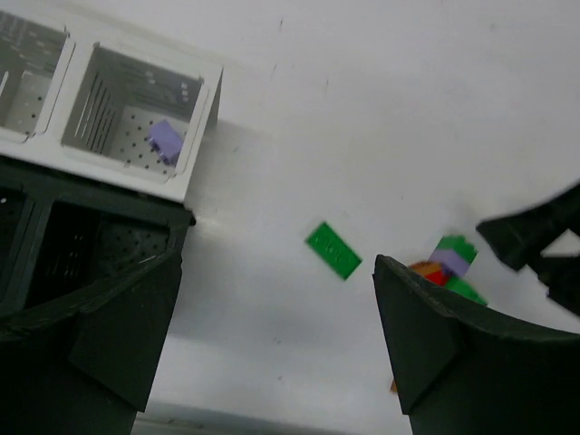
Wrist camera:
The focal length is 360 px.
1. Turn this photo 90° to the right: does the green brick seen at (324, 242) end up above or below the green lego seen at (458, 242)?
above
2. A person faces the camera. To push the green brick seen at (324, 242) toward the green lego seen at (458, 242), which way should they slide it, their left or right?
left
